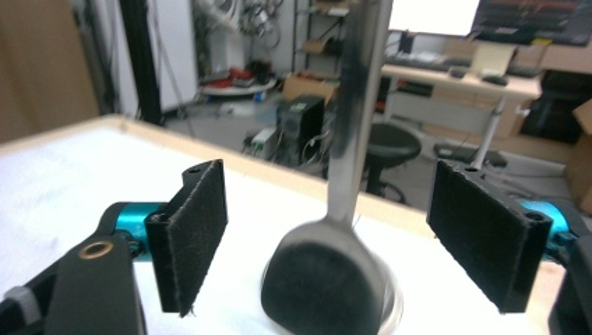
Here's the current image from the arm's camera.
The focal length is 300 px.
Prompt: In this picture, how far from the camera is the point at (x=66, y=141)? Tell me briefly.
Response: It's about 594 millimetres away.

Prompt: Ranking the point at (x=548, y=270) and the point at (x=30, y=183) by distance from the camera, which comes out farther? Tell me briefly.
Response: The point at (x=30, y=183) is deeper.

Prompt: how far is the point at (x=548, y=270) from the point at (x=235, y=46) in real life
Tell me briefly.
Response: Around 3021 millimetres, point to point.

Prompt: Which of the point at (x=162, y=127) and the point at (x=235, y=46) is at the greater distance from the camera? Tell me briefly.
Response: My answer is the point at (x=235, y=46).

